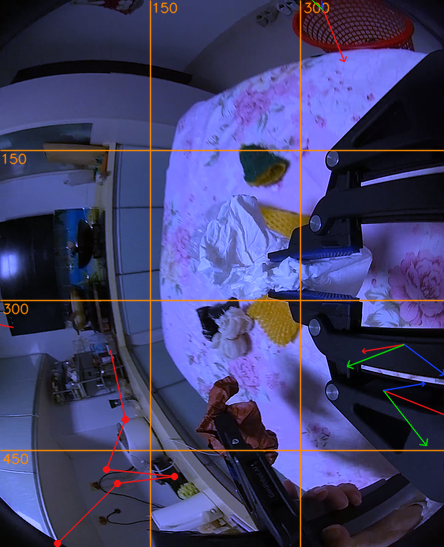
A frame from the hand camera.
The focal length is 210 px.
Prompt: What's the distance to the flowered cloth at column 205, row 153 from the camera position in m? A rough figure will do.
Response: 0.33 meters

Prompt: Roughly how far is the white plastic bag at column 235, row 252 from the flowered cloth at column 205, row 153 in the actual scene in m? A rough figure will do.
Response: 0.28 meters

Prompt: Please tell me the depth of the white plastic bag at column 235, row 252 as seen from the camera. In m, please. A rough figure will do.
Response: 0.14 meters

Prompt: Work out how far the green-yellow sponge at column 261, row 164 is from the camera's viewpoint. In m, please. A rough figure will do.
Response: 0.20 meters

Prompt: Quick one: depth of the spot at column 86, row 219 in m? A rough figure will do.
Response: 1.30 meters

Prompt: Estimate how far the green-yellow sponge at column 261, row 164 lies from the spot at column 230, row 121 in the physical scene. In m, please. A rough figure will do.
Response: 0.14 meters

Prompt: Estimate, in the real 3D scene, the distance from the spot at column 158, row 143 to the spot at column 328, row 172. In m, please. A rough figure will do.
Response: 1.14 meters

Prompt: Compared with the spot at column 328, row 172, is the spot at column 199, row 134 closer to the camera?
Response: No

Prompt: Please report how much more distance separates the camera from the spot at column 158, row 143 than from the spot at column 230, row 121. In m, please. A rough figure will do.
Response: 0.71 meters

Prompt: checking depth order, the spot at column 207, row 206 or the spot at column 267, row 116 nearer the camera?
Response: The spot at column 267, row 116

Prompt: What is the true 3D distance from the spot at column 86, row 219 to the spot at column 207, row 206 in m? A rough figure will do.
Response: 1.43 meters

